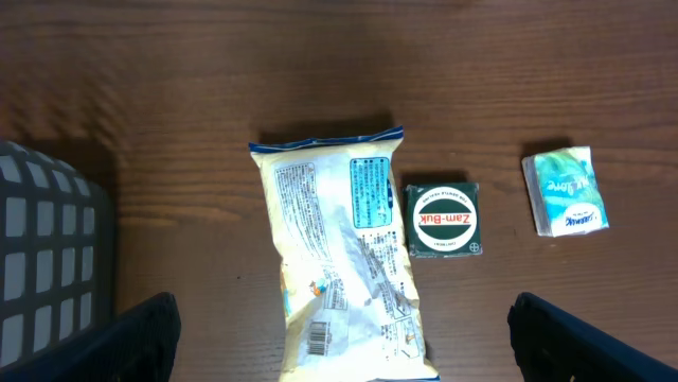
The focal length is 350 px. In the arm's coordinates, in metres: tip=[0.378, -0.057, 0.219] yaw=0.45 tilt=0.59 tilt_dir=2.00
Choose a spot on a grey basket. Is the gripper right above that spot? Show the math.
Grey basket: pixel (57, 226)
Going straight down, the gripper lands at: (336, 264)
Offset right in the image ≈ -0.194 m
Offset up in the image ≈ 0.027 m
Image right, in the arm's axes = (cos(yaw), sin(yaw)) = (cos(0.45), sin(0.45)) = (0.900, 0.435)
Image up, in the arm's axes = (-sin(yaw), cos(yaw)) = (-0.435, 0.900)
Move = offset right × image right + offset up × image up = -0.194 × (0.900, 0.435) + 0.027 × (-0.435, 0.900) = (-0.186, -0.060) m
Goal = tip + move = (0.378, -0.057) + (-0.186, -0.060) = (0.192, -0.117) m
Distance to move = √((-0.186)² + (-0.060)²) = 0.195 m
Lined up (within 0.02 m)? 0.195 ≥ 0.02, so no
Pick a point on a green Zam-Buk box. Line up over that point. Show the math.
Green Zam-Buk box: pixel (443, 213)
Going straight down, the gripper lands at: (336, 264)
Offset right in the image ≈ 0.092 m
Offset up in the image ≈ 0.042 m
Image right, in the arm's axes = (cos(yaw), sin(yaw)) = (cos(0.45), sin(0.45)) = (0.900, 0.435)
Image up, in the arm's axes = (-sin(yaw), cos(yaw)) = (-0.435, 0.900)
Move = offset right × image right + offset up × image up = 0.092 × (0.900, 0.435) + 0.042 × (-0.435, 0.900) = (0.065, 0.078) m
Goal = tip + move = (0.378, -0.057) + (0.065, 0.078) = (0.443, 0.021) m
Distance to move = √(0.065² + 0.078²) = 0.102 m
Lined up to begin with (within 0.02 m)? 0.102 ≥ 0.02, so no
